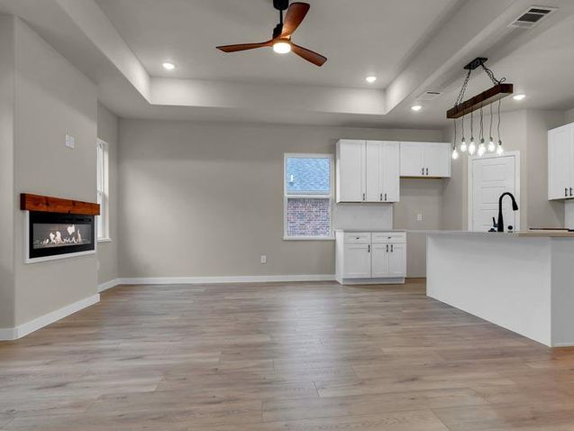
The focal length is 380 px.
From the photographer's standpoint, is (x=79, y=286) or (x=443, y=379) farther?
(x=79, y=286)

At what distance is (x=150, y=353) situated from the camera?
2.92 metres

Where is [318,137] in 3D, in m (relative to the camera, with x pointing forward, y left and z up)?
(6.76, -0.58, 1.38)

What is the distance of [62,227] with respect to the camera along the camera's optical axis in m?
4.18

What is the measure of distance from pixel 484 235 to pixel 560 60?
2453 millimetres

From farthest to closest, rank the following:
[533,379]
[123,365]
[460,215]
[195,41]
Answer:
1. [460,215]
2. [195,41]
3. [123,365]
4. [533,379]

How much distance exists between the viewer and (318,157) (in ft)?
22.2

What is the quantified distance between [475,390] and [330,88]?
4.78 meters

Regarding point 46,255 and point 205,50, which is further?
point 205,50

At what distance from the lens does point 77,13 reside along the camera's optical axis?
11.4ft

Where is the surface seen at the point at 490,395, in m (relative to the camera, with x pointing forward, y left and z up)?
(2.05, -1.16, -1.02)

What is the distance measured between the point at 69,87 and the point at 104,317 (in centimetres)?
253

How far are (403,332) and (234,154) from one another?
436 cm

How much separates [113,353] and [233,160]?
421 centimetres

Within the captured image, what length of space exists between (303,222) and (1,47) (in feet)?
15.0

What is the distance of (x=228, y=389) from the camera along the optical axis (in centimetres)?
222

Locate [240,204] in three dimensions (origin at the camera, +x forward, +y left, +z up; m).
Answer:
(6.63, 0.79, 0.19)

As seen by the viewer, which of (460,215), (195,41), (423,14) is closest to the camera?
(423,14)

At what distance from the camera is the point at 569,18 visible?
10.9 ft

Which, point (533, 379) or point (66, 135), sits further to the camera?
point (66, 135)

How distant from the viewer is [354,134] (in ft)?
22.2

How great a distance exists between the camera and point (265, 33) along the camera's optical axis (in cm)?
428

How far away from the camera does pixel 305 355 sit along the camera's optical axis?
2.78 metres
